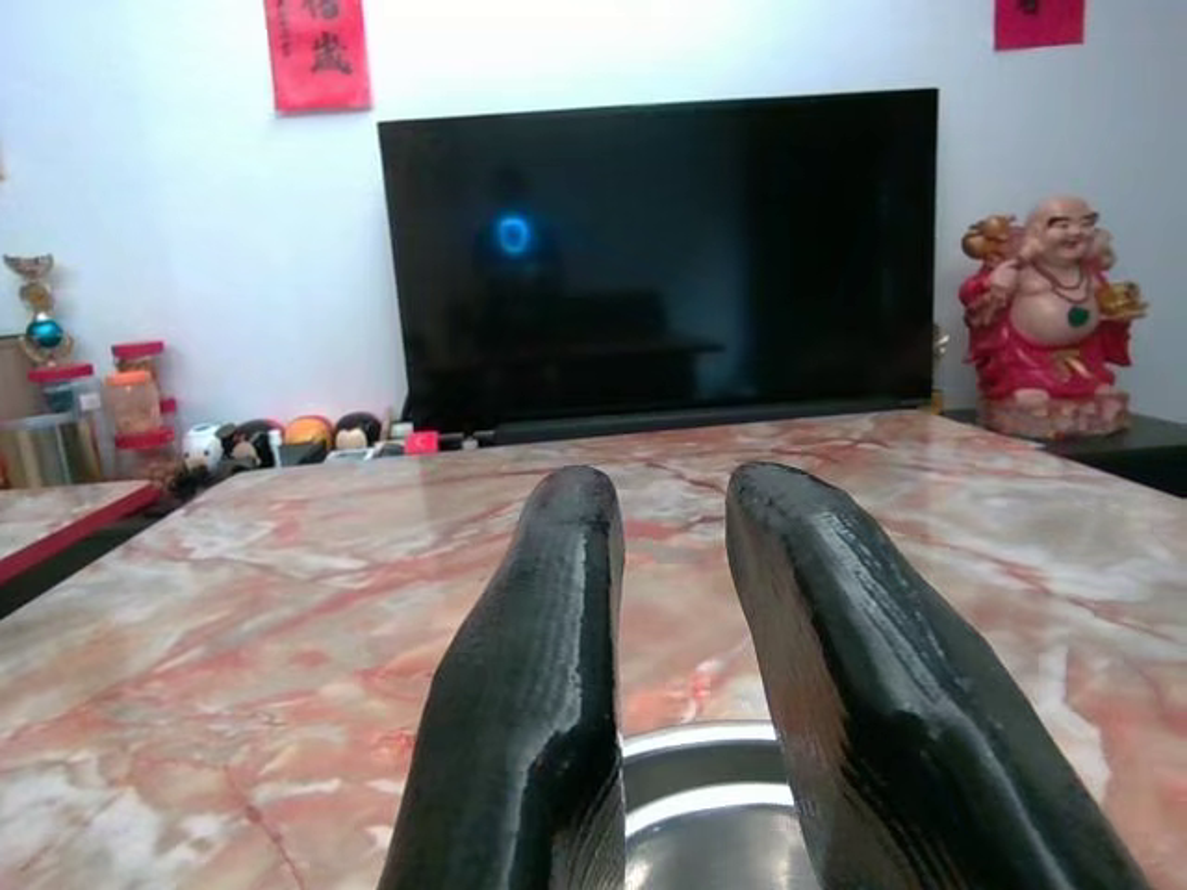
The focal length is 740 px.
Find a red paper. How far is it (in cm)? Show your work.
Location: (316, 36)
Endpoints: (272, 58), (364, 50)
Size in the image = sqrt((364 - 272)**2 + (58 - 50)**2) = 92 px
Real size ~ 18.9 cm
Depth = focal length * real size / size in the image = 740 * 18.9 / 92 = 152.0 cm
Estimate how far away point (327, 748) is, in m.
0.347
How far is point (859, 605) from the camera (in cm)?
6.5
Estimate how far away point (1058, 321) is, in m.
1.416
